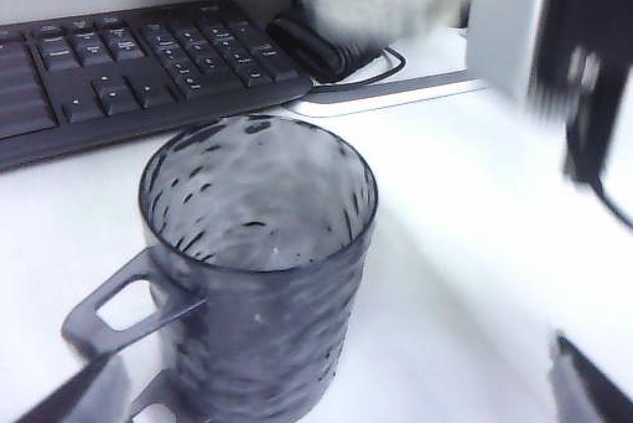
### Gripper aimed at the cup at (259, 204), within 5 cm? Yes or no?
No.

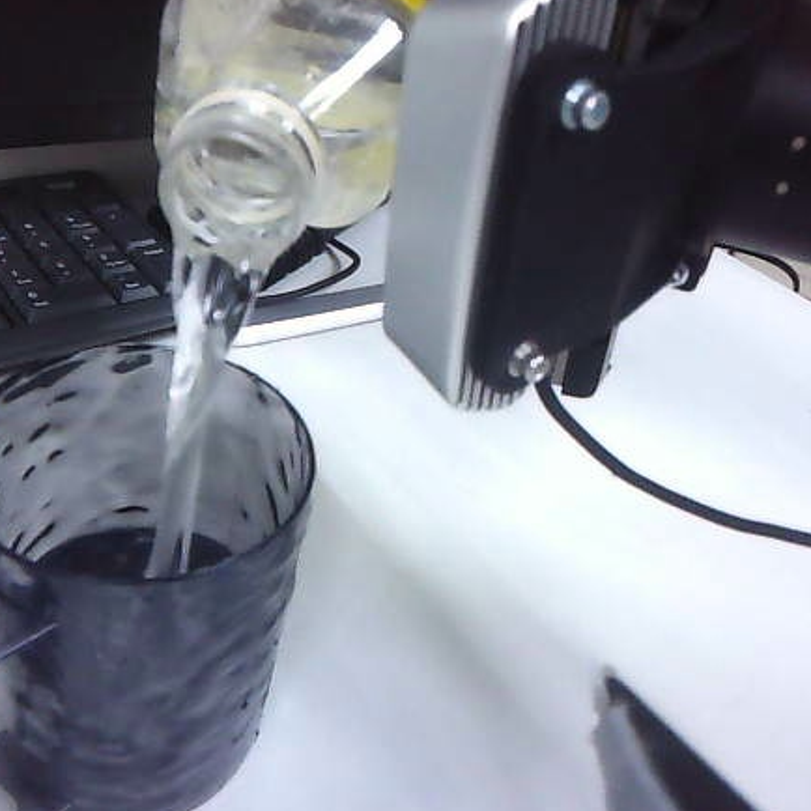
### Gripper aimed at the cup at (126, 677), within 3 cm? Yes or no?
No.

